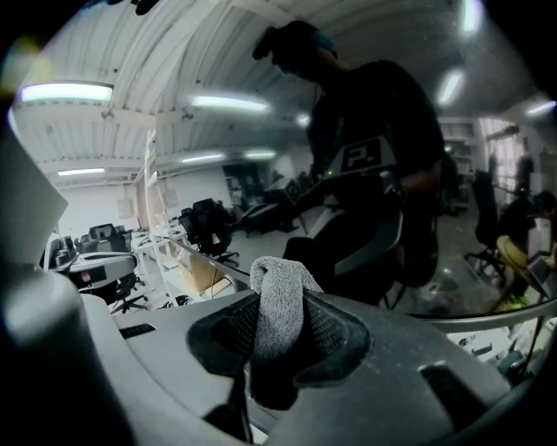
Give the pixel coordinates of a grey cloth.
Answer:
(280, 305)

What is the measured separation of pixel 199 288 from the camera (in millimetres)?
736

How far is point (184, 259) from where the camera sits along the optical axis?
28.33 inches
